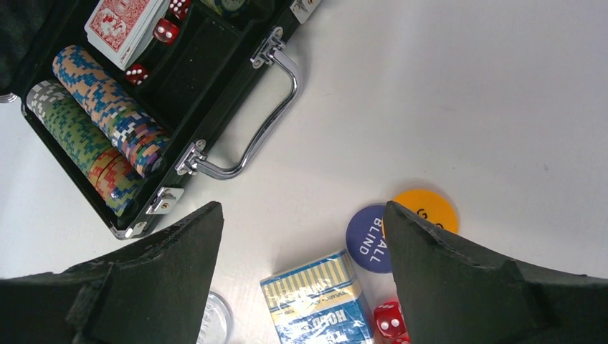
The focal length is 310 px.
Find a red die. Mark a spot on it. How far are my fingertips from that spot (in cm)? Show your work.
Where the fingertips would meet: pixel (303, 207), depth ≈ 14.9 cm
Red die: pixel (165, 29), depth ≈ 27.1 cm
Forward = object depth - fingertip depth = 27.1 - 14.9 = 12.2 cm
Right of the fingertips ≈ -12.3 cm
Down from the fingertips ≈ -14.3 cm
Distance = √(forward² + right² + down²) = √(12.2² + (-12.3)² + (-14.3)²) = 22.5 cm
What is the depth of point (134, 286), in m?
0.07
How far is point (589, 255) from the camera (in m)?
0.18
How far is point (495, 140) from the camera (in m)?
0.20
